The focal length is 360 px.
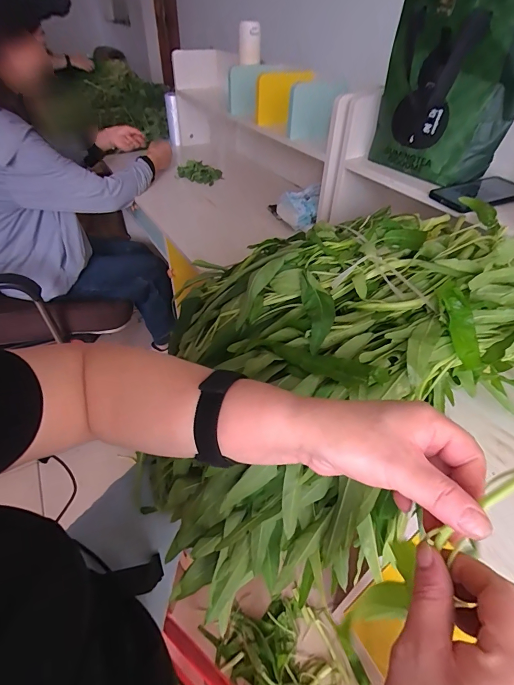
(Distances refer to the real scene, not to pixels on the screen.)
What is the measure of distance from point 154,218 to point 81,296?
1.130 ft

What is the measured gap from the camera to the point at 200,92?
119.5 cm

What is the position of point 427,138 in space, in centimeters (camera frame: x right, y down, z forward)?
(30.7, -36.9, 64.5)

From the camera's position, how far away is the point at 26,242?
0.972 meters

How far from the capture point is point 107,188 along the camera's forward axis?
961 mm

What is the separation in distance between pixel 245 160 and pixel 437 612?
1215 mm

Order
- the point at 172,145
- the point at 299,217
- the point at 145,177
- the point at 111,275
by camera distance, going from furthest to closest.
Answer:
the point at 172,145 > the point at 111,275 > the point at 145,177 > the point at 299,217

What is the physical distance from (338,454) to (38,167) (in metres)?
0.969

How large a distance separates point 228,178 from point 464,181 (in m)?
0.759

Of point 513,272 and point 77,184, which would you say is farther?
point 77,184

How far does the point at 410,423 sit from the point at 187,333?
0.396 metres

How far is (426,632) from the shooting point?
0.190 m

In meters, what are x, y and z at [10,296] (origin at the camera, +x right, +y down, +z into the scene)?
(-0.740, -0.137, 1.072)

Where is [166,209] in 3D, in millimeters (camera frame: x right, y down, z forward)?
(-295, -433, 1163)

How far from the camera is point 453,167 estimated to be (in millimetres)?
633

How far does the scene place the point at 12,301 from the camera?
3.542ft

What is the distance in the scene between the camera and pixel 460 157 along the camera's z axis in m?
0.619

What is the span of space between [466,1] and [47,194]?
36.52 inches

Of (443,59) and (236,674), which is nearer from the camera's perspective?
(443,59)

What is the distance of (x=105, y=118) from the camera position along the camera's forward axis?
1.426 m

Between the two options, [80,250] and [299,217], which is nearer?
[299,217]

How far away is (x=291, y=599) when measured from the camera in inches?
39.00

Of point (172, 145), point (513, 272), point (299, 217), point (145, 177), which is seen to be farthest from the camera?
point (172, 145)
